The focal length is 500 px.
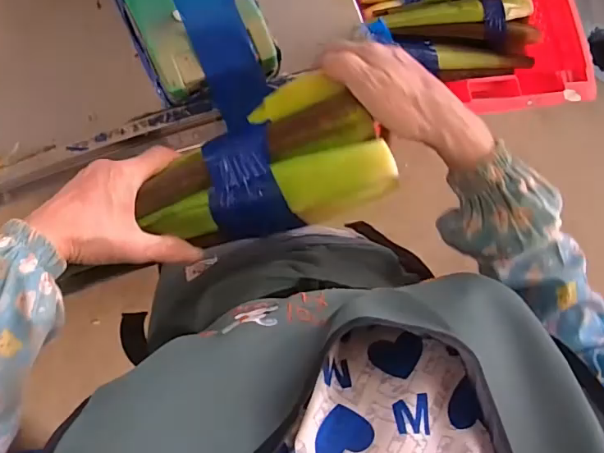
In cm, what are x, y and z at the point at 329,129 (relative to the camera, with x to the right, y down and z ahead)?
(2.2, -6.5, 34.1)

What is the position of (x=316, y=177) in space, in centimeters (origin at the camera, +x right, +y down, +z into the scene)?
(1.0, -3.2, 32.9)

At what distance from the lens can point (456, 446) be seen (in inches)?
7.31

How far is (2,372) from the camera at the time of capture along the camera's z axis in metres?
0.28

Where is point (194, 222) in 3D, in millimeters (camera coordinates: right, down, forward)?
(-78, -3, 359)

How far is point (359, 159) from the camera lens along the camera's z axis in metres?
0.32

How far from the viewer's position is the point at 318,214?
35.7cm

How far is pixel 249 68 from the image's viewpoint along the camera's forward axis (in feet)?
1.20

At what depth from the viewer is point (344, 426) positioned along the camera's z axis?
20.0cm

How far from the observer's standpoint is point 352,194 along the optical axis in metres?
0.34

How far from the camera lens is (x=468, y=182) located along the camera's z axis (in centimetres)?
33.5

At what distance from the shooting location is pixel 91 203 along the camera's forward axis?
13.08 inches
